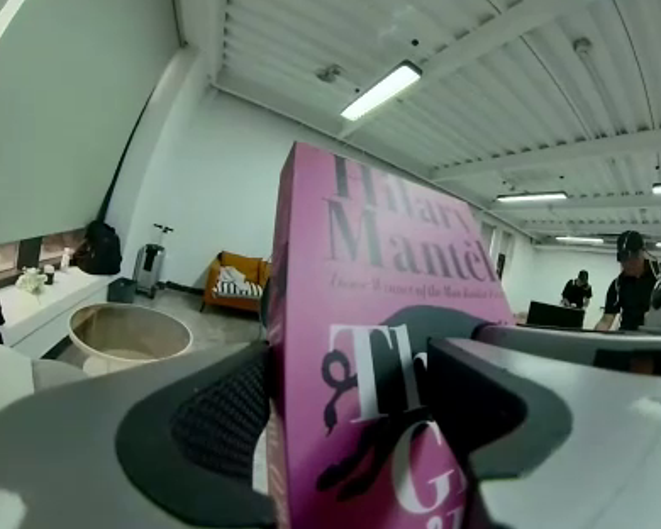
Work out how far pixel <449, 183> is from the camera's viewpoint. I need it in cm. 463
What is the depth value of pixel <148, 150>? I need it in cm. 194
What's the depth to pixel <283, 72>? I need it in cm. 249
